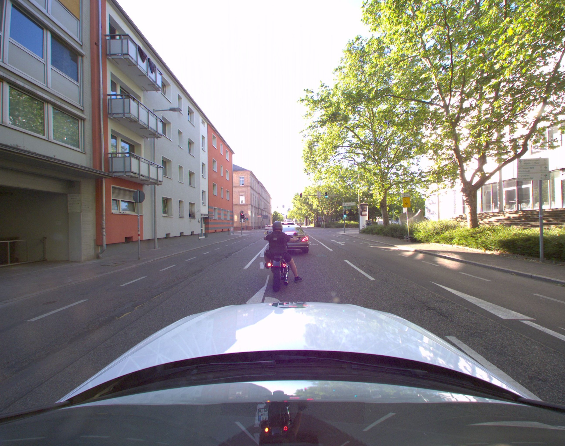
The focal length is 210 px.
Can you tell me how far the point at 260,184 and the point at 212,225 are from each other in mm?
41613

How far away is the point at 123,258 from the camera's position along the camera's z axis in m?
9.88

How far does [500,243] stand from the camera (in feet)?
29.0

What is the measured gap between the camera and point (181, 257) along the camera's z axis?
10.2 meters

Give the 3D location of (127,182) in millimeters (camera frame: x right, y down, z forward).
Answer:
(-8408, -2037, 11206)

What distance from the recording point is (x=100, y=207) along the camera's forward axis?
950 centimetres

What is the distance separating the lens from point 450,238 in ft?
38.2

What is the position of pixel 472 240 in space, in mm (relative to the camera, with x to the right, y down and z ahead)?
(8920, 911, 10114)

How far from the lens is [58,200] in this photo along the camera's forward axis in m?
9.06

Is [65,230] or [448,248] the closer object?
[65,230]

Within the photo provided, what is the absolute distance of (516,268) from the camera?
651cm

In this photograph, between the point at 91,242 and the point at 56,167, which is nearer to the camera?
the point at 56,167

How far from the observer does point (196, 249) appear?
14012mm

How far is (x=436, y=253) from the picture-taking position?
9.87 metres

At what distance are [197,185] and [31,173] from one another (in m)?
12.5

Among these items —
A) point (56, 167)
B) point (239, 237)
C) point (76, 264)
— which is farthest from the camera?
point (239, 237)

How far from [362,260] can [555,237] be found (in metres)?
6.46

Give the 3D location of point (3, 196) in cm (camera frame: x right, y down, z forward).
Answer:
(-1216, -105, 910)

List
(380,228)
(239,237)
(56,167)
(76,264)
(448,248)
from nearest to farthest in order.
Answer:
1. (56,167)
2. (76,264)
3. (448,248)
4. (380,228)
5. (239,237)

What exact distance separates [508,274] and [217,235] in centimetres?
2407

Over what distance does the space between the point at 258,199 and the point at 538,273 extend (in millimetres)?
57446

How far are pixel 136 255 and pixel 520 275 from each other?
49.2 feet

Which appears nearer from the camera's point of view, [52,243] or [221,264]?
[221,264]
